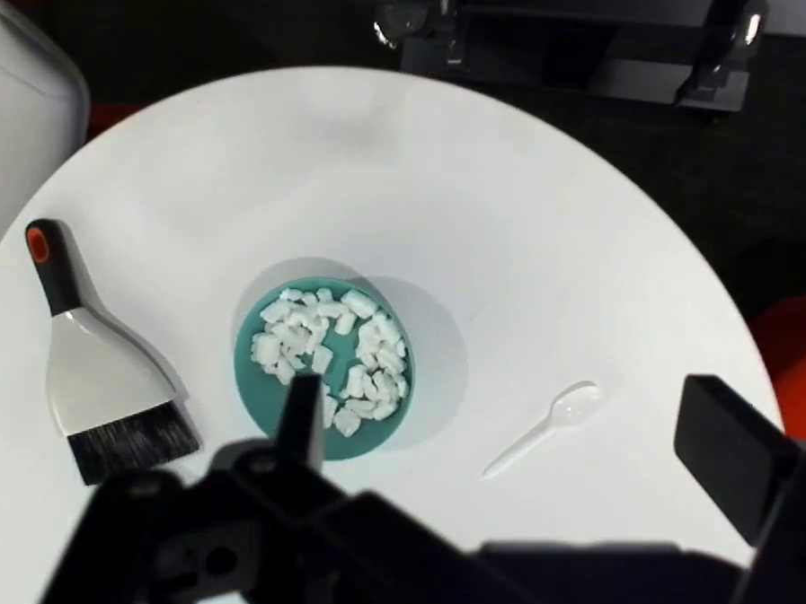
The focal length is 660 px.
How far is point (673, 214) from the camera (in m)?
1.30
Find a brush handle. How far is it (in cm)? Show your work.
Location: (43, 230)
Edge pixels: (39, 219), (64, 311)
Apparent size = √((64 - 39)² + (311 - 219)²) = 95 px
Physical size ≈ 9.7 cm
Depth = focal length × physical size / apparent size = 660 × 9.7 / 95 = 67.4 cm
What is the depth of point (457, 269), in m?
0.62
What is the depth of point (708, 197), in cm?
128.3
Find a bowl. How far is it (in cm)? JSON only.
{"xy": [263, 391], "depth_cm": 68.0}
